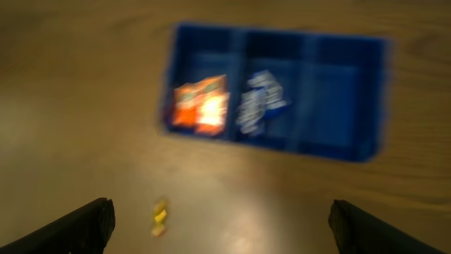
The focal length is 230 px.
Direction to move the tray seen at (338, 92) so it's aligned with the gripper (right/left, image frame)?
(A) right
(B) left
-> B
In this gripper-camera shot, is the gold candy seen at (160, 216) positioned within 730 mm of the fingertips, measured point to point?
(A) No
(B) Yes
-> B
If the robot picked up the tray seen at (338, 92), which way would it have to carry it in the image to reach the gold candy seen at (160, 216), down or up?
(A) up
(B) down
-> B
